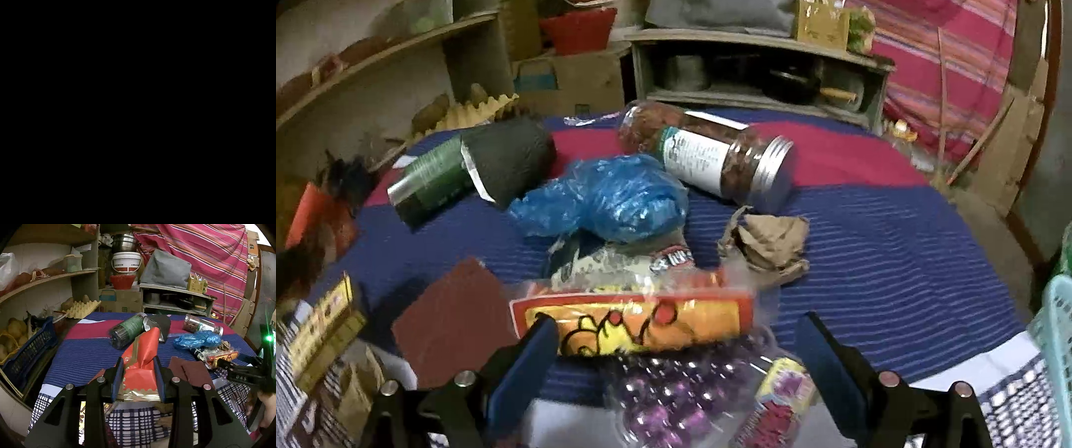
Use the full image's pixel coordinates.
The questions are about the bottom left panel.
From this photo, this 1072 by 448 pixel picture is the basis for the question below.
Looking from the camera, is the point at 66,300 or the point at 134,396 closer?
the point at 134,396

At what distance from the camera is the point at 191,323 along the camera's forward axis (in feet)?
1.088

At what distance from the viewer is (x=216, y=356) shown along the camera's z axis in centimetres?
19.4

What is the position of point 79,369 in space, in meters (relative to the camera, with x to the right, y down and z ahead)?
(-0.130, 0.080, 0.202)

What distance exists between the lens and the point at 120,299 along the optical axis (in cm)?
81.5

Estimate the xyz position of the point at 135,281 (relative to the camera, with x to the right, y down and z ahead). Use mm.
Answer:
(-28, -556, 1032)

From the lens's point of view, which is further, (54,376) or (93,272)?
(93,272)

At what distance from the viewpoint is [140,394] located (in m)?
0.082

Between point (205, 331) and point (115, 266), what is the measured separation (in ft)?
3.408

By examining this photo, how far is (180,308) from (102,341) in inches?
36.84

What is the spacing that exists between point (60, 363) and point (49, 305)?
1.847 ft

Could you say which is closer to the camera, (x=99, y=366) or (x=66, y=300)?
(x=99, y=366)

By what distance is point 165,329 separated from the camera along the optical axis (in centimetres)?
29.2

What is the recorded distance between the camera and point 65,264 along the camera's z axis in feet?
1.323

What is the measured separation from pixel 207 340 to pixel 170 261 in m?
0.907

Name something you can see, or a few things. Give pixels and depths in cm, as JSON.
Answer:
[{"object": "counter", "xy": [83, 355], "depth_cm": 24.0}]

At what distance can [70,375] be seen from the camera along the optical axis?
0.184 m

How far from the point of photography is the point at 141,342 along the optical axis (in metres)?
0.126
